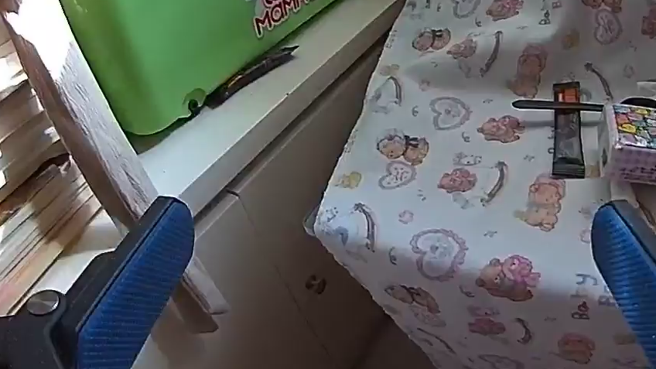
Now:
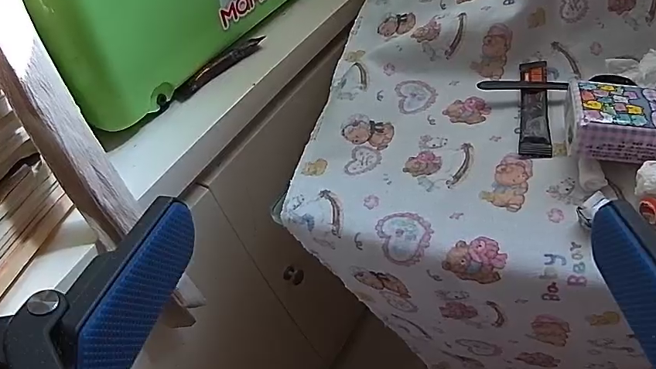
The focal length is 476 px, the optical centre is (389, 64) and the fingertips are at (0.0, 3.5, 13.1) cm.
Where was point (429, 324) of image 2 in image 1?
[455, 339]
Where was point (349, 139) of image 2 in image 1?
[383, 153]
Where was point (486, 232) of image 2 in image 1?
[519, 250]
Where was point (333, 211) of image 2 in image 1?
[368, 225]
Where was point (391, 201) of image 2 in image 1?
[425, 217]
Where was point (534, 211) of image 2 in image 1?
[566, 231]
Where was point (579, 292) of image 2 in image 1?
[608, 311]
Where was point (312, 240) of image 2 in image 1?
[344, 253]
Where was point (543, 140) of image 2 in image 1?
[576, 161]
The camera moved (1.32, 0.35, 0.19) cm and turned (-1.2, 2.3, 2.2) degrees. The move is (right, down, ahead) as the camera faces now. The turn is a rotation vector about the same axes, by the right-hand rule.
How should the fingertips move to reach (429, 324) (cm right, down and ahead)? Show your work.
In image 1: (455, 339)
Lens distortion: too large to triangulate
Depth by eye ≈ 29.4 cm
Right of the camera ≈ 2.8 cm
Down from the camera ≈ 18.0 cm
Offset = (right, down, depth) − fingertips = (2.8, 18.0, 29.4) − (0.0, 3.5, 13.1) = (2.8, 14.5, 16.3) cm
Would closing now pinch that exact spot? no
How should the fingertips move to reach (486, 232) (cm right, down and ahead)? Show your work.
In image 1: (519, 250)
Lens distortion: too large to triangulate
Depth by eye ≈ 24.6 cm
Right of the camera ≈ 5.3 cm
Down from the camera ≈ 9.2 cm
Offset = (right, down, depth) − fingertips = (5.3, 9.2, 24.6) − (0.0, 3.5, 13.1) = (5.3, 5.7, 11.5) cm
Would closing now pinch that exact spot? no
